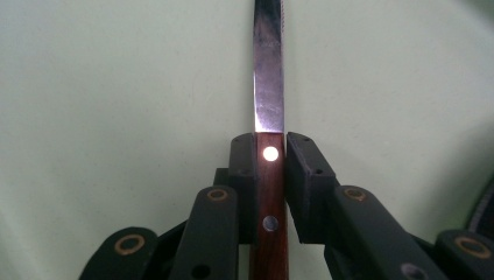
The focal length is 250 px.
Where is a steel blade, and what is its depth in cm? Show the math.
Pixel: (268, 12)
Edge pixels: (254, 66), (282, 66)
Span in the image = 282 - 254 = 28 px
Real span ~ 1.1 cm
Distance from the camera = focal length * real span / span in the image = 250 * 1.1 / 28 = 9.8 cm
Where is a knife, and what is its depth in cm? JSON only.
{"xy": [269, 247], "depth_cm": 8.5}
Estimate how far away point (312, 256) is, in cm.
11.2
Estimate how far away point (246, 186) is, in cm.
7.4
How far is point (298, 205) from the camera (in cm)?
7.9
